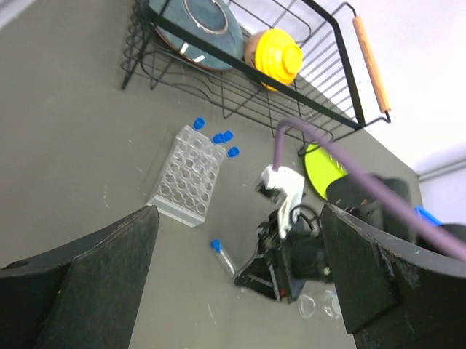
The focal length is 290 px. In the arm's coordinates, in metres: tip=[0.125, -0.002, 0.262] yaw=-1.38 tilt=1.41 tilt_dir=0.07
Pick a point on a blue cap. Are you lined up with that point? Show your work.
Blue cap: pixel (234, 152)
Going straight down, the gripper lands at: (112, 275)
Offset right in the picture ≈ 0.109 m
Offset up in the picture ≈ 0.166 m
Picture right, in the arm's axes = (cos(yaw), sin(yaw)) = (cos(-1.38), sin(-1.38)) = (0.190, -0.982)
Picture up, in the arm's axes = (-sin(yaw), cos(yaw)) = (0.982, 0.190)
Move = offset right · picture right + offset up · picture up = 0.109 · (0.190, -0.982) + 0.166 · (0.982, 0.190) = (0.184, -0.075) m
Goal = tip + move = (0.125, -0.002) + (0.184, -0.075) = (0.309, -0.077) m
Distance to move = √(0.184² + (-0.075)²) = 0.199 m
Lined up (within 0.02 m)? 0.199 ≥ 0.02, so no
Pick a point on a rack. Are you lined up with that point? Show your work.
Rack: pixel (322, 108)
Going straight down, the gripper lands at: (112, 275)
Offset right in the picture ≈ 0.236 m
Offset up in the picture ≈ 0.264 m
Picture right, in the arm's axes = (cos(yaw), sin(yaw)) = (cos(-1.38), sin(-1.38)) = (0.190, -0.982)
Picture up, in the arm's axes = (-sin(yaw), cos(yaw)) = (0.982, 0.190)
Move = offset right · picture right + offset up · picture up = 0.236 · (0.190, -0.982) + 0.264 · (0.982, 0.190) = (0.304, -0.182) m
Goal = tip + move = (0.125, -0.002) + (0.304, -0.182) = (0.429, -0.184) m
Distance to move = √(0.304² + (-0.182)²) = 0.354 m
Lined up (within 0.02 m)? 0.354 ≥ 0.02, so no
